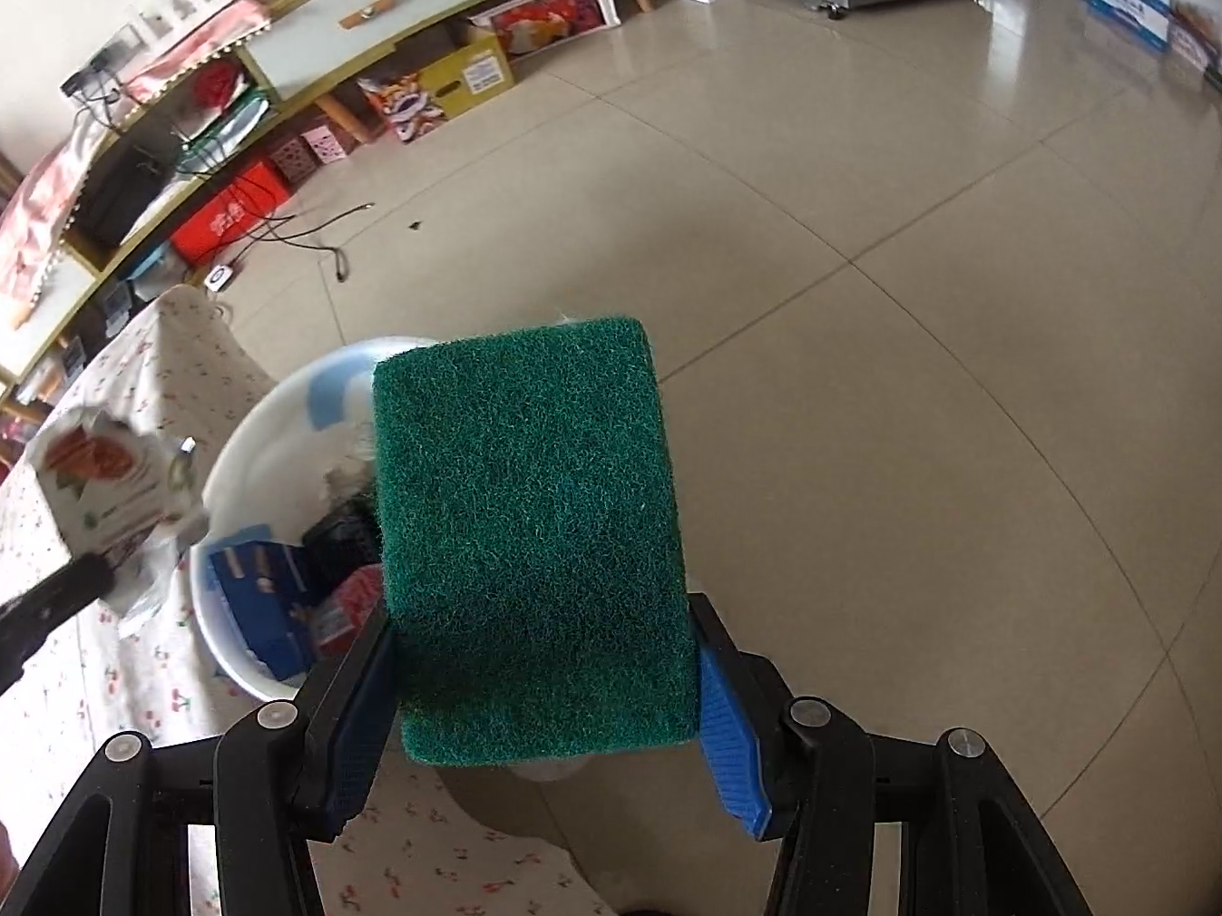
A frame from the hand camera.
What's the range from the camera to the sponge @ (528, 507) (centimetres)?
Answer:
10 centimetres
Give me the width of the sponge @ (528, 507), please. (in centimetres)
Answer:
5 centimetres
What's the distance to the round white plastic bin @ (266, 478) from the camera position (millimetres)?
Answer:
292 millimetres
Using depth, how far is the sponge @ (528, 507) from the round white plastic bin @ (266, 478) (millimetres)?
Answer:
246 millimetres
